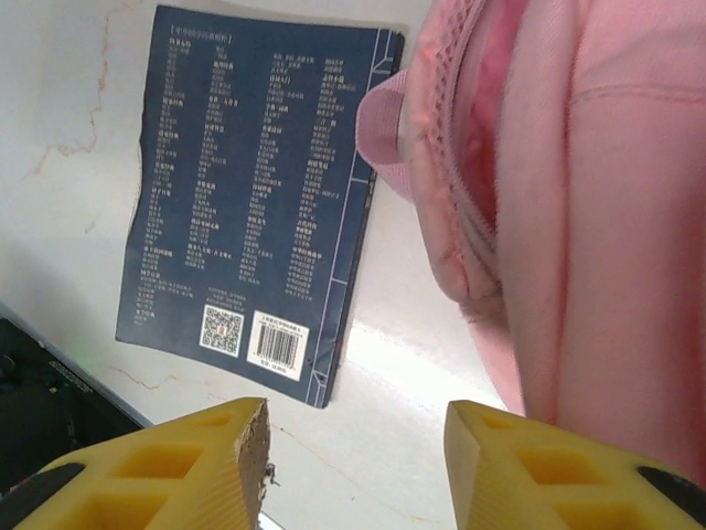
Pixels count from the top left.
Prompt: In image coordinates where y increases downward, which object has the bigger y value: the dark blue book at pixel [259, 199] or the QR code at pixel [222, 328]?
Response: The QR code

Prompt: If the image were rotated by two quarter turns, would the QR code at pixel [222, 328] sit on the right or left?
Response: Right

Prompt: If detections are sorted by top-left-origin y in ascending order, which comes first, the barcode at pixel [280, 345] or the dark blue book at pixel [259, 199]?
Response: The dark blue book

Prompt: Which way, left or right, would I slide the gripper in a photo edit to move it toward the dark blue book at pixel [259, 199]?
Response: Left

